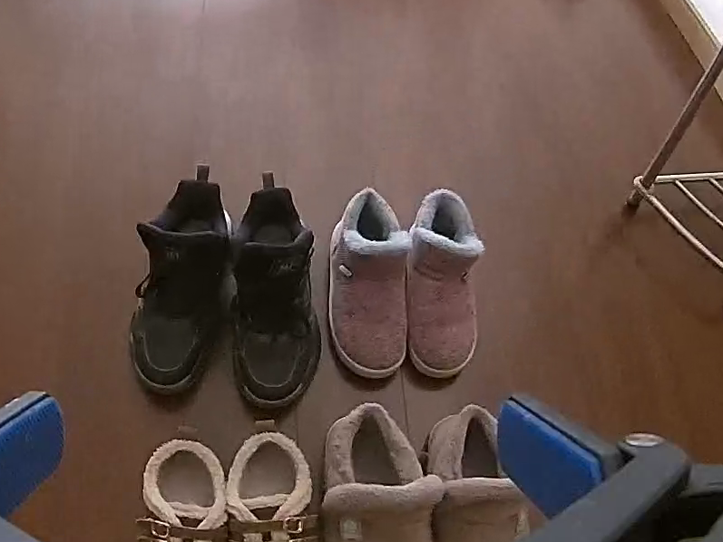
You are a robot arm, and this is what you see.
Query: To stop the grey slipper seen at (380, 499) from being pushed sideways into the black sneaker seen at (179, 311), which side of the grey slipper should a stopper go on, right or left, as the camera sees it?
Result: left
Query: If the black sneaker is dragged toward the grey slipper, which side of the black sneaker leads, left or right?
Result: right
